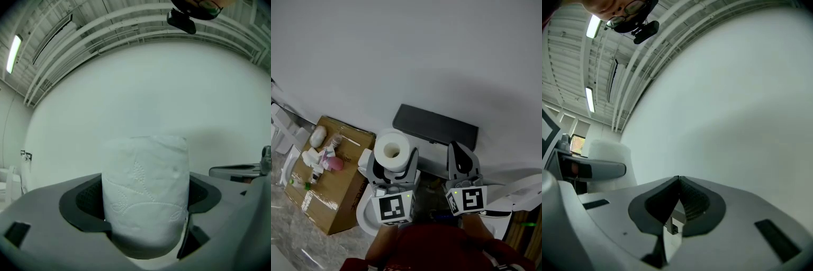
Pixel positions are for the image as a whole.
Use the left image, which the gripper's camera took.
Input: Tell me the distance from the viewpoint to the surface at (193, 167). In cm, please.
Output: 22.6
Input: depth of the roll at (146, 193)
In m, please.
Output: 0.066
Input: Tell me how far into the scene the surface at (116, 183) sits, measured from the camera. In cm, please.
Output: 7.6
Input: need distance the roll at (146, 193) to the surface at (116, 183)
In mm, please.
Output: 32
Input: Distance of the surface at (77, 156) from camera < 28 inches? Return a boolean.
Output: True
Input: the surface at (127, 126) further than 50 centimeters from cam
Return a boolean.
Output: False
